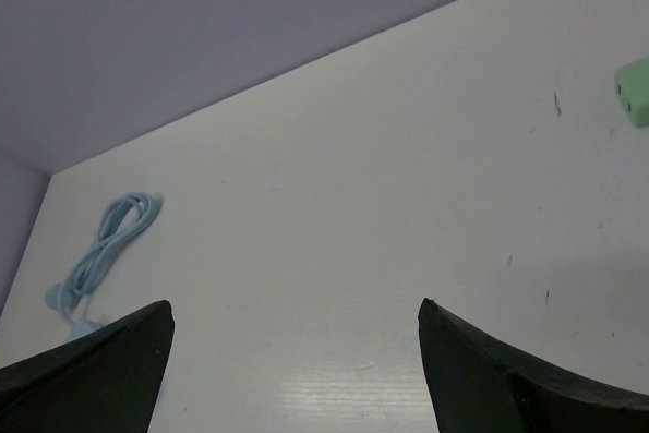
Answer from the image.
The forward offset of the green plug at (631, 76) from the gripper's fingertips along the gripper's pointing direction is 20 cm.
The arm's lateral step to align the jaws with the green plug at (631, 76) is 23 cm to the right.
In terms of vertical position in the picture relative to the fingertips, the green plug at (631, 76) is further up.
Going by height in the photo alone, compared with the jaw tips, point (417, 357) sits lower.
